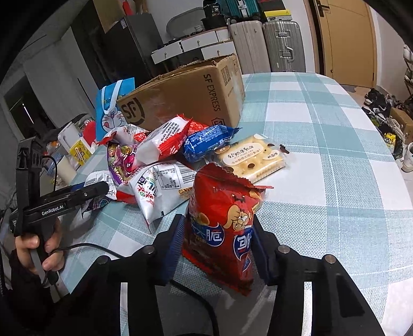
Estimate how far point [225, 237] lies from the blue packet at [205, 142] in the physical scene.
12.6 cm
How far from the camera would you say the biscuit pack at [250, 157] is?
18.5 cm
Q: distance between the biscuit pack at [250, 157] and the red snack bag at [223, 223]?
11.5 cm
What distance is the blue packet at [205, 142] from the camera at?
19.2 cm
Give me the range from the camera to the red snack bag at [223, 223].
8.7 cm
What is the distance between the camera and point [307, 265]?
5.8 cm
what is distance of point [160, 72] to the camera
197.9 cm
